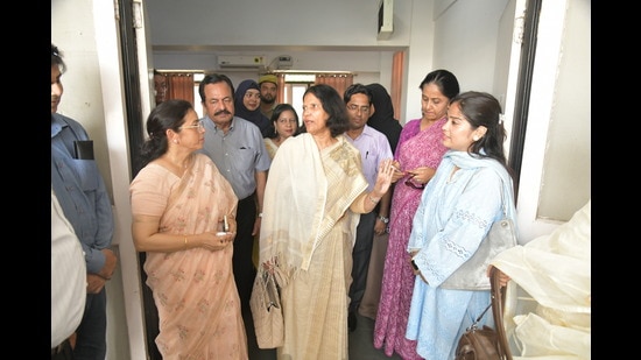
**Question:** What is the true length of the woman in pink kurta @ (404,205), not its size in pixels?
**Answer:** Somewhere around 5.1 ft.

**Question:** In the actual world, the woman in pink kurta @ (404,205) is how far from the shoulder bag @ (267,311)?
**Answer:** Somewhere around 2.9 ft.

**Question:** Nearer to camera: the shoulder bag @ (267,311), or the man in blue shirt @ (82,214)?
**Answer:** Should be the man in blue shirt.

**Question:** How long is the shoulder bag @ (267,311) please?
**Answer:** Estimated 1.2 ft.

